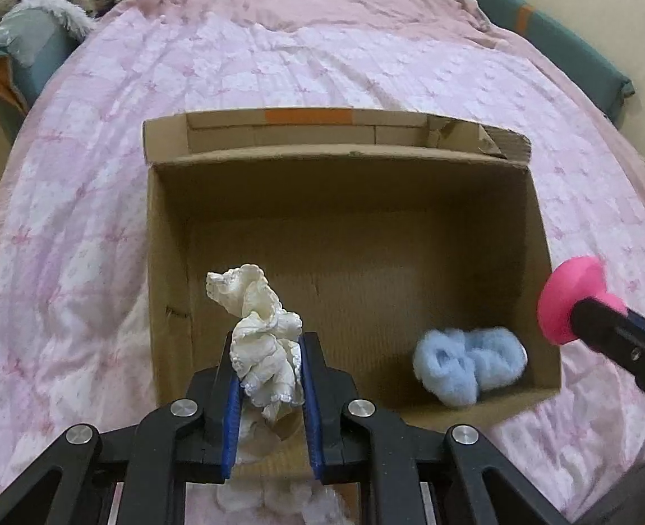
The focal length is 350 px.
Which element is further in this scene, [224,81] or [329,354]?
[224,81]

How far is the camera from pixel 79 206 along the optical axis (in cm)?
29.8

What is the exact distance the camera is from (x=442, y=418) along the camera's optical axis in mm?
225

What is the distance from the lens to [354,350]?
0.922 feet

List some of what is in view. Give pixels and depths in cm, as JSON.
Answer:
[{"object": "frilly white cloth", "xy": [261, 346], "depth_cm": 10.1}, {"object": "cardboard box", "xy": [163, 228], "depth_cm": 19.5}]

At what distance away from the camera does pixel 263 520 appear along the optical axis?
0.205m

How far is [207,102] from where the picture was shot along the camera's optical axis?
44.6cm

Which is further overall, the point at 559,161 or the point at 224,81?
the point at 559,161

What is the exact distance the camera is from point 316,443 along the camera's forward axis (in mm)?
75

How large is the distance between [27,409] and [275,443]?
284 mm

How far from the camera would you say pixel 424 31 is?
0.851 meters

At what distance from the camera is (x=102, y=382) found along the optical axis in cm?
22.9

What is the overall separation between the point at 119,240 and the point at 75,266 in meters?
0.053

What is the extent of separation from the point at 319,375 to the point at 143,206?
0.307 meters

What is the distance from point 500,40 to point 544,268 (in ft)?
3.300

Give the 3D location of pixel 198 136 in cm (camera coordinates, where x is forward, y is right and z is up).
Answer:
(33.6, -13.0, 13.5)

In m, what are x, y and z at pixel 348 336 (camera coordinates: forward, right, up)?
(0.283, 0.022, -0.061)

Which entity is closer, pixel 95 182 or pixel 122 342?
pixel 122 342
